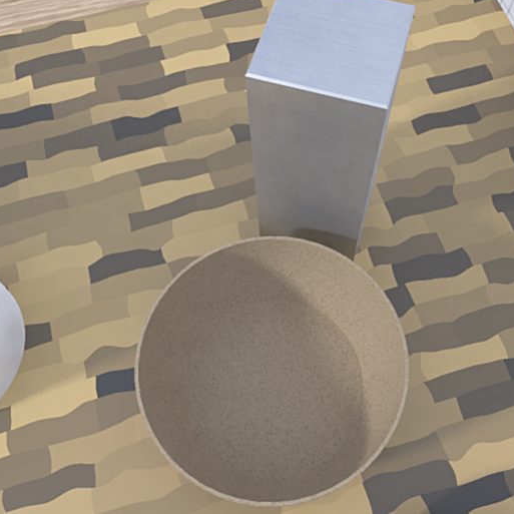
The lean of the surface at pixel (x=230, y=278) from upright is 18°.
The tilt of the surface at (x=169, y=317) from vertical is 10°.
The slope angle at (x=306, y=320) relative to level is 0°.
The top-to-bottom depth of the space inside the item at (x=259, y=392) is 4.5 centimetres.
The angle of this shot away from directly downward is 24°.
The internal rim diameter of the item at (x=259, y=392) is 11.0 centimetres.
